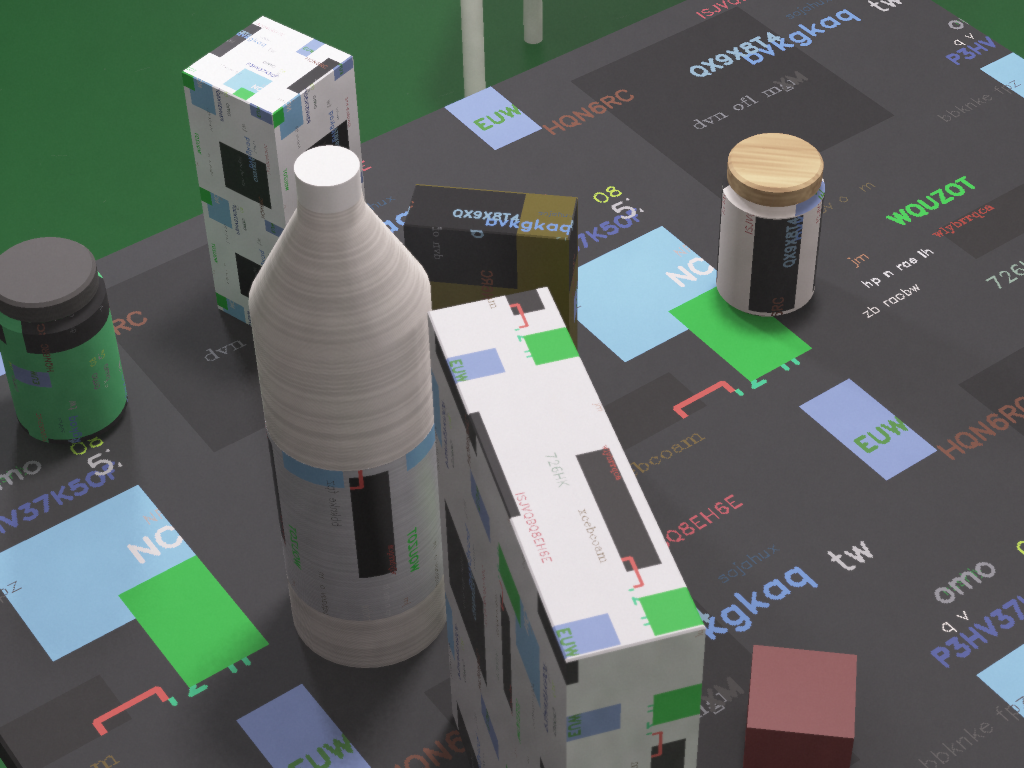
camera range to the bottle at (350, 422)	102.1 centimetres.
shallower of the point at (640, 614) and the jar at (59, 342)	The point at (640, 614).
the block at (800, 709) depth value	106.0 centimetres.
